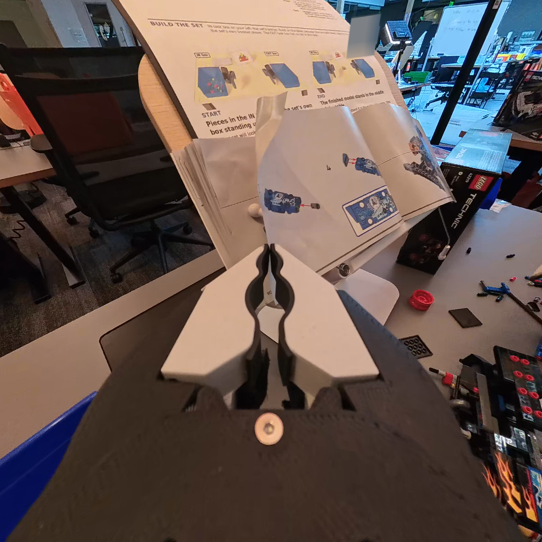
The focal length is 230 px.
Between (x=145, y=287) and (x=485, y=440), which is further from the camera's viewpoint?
(x=145, y=287)

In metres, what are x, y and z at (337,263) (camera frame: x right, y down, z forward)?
(0.053, -0.006, 0.179)

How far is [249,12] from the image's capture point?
0.22 meters

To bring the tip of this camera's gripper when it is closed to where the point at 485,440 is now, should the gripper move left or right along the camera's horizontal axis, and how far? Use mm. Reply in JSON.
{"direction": "right", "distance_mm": 196}

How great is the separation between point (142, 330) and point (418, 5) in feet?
25.41

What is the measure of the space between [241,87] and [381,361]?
23.0 cm

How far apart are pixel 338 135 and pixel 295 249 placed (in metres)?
0.12

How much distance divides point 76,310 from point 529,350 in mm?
1778

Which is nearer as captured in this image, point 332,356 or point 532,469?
point 332,356

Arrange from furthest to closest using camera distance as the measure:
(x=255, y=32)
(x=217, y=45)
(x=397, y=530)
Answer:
1. (x=255, y=32)
2. (x=217, y=45)
3. (x=397, y=530)

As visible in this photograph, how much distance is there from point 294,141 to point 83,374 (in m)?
0.39

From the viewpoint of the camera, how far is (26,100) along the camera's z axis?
706mm

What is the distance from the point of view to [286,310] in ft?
0.34

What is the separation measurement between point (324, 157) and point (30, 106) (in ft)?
3.47

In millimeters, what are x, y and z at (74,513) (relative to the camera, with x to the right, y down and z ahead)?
(-33, 41, 39)

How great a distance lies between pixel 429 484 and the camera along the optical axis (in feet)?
0.14

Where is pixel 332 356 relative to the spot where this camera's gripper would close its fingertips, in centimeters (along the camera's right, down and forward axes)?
(1.8, 4.1, -8.3)

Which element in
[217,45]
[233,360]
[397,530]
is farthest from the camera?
[217,45]

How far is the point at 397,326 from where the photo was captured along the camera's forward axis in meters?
0.35

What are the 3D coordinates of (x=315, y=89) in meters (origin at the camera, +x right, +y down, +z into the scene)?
(0.046, -0.187, 0.235)

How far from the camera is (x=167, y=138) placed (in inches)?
6.40

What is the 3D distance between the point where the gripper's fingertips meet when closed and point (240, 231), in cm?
3.3

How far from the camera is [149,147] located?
1038 mm

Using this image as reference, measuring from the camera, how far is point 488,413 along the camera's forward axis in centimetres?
21.4

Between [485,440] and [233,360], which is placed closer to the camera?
[233,360]

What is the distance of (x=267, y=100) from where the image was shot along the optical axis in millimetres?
140

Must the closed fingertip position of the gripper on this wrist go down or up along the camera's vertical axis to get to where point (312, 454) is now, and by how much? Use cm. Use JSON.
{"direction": "down", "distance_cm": 5.2}
